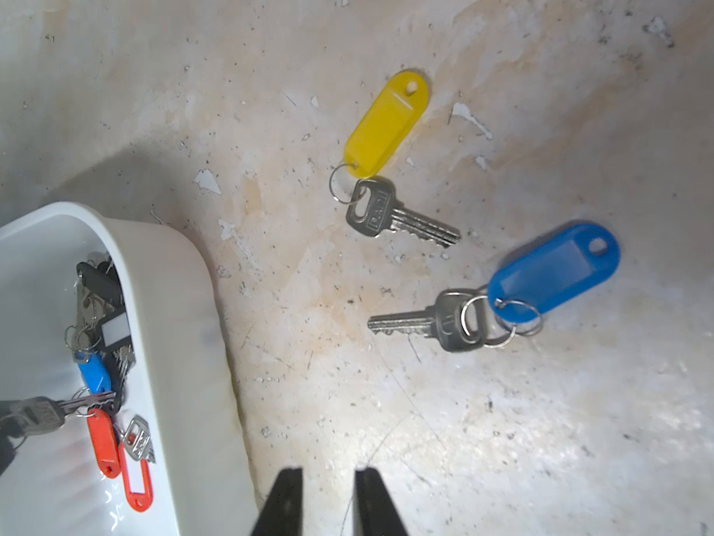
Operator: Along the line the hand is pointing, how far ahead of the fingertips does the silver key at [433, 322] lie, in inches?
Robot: Approximately 3.2 inches.
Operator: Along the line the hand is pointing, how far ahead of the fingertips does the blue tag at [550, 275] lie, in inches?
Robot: Approximately 2.8 inches.
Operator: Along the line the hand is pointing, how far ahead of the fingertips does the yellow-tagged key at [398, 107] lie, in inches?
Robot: Approximately 4.7 inches.
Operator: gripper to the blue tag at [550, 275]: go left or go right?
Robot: The answer is right.
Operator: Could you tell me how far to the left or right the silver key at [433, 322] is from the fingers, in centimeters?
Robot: 5.3 centimeters to the right, more or less.
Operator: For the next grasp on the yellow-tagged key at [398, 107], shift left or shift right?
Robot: I'm going with right.
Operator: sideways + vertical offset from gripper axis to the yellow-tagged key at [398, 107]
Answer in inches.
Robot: The gripper should go 1.4 inches to the right and 2.7 inches up.
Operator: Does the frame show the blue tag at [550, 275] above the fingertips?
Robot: Yes.
